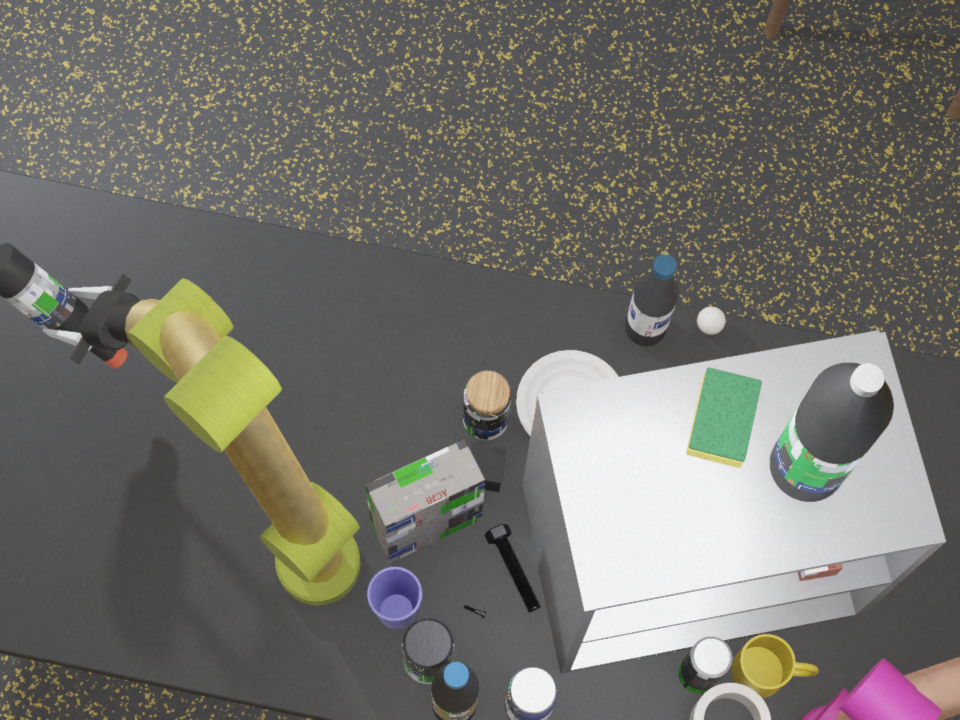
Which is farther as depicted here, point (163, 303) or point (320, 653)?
point (320, 653)

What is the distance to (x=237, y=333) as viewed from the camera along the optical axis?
253.8 centimetres

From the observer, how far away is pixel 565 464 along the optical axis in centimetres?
204.9

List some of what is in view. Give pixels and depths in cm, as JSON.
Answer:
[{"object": "sponge", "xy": [724, 417], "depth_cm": 203.9}, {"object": "mug", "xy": [767, 665], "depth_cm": 239.2}]

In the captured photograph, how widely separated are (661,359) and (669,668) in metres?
0.440

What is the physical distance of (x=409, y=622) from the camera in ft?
7.823

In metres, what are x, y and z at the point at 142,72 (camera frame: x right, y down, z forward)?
(-0.638, -0.544, 3.370)

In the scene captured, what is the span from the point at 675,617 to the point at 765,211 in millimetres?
1287

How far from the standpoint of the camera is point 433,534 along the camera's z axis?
2.400 metres

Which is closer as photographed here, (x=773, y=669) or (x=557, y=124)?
(x=773, y=669)

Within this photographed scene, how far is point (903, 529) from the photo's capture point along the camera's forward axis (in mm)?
2032

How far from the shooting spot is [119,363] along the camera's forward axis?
2417mm

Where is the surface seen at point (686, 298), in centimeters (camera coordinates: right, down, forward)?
(37.6, -11.2, 324.1)

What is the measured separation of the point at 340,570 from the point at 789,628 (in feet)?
2.007

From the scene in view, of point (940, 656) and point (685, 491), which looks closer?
point (685, 491)

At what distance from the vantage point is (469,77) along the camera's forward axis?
338.2cm

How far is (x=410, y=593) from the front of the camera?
2.380 meters

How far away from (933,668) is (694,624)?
15.79 inches
